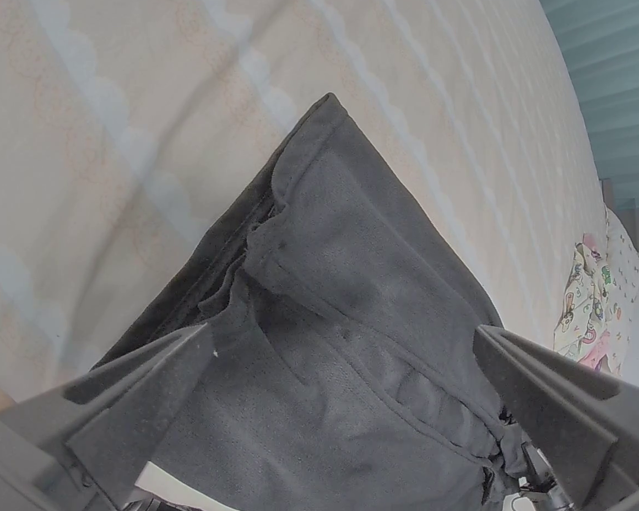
Q: I need to know which is nearer the camera, the spot at column 570, row 251 or the spot at column 373, row 56. Reply in plain English.
A: Looking at the spot at column 570, row 251 and the spot at column 373, row 56, what sits nearer the lens is the spot at column 373, row 56.
Q: Guess how far the spot at column 223, row 15 is from the lens. No need to be exact. Reply in plain English.
A: The depth at the spot at column 223, row 15 is 5 inches.
Q: Is the spot at column 141, row 283 in excess of 2 inches from the lens? Answer yes or no.
A: yes
Q: How far into the scene is the spot at column 552, row 127, counting from the camera? No need to be exact. Reply in plain English.
A: The camera sees the spot at column 552, row 127 at a depth of 18 inches.
Q: So how far away from us is the spot at column 86, row 216 in this picture? No need to be exact. Reply in plain English.
A: The distance from the camera to the spot at column 86, row 216 is 4 inches.
Q: distance camera the spot at column 260, row 104
No need to be exact. Reply in plain English.
A: The estimated depth of the spot at column 260, row 104 from the camera is 5 inches.
Q: Now find how far the spot at column 260, row 104 is from the spot at column 552, row 127. No need to be exact. Reply in plain English.
A: In the real scene, the spot at column 552, row 127 and the spot at column 260, row 104 are separated by 25 inches, point to point.
Q: What is the true 3D distance from the spot at column 141, row 283 to the spot at column 373, row 56? No need to be exact. Reply in plain English.
A: The 3D distance between the spot at column 141, row 283 and the spot at column 373, row 56 comes to 8 inches.
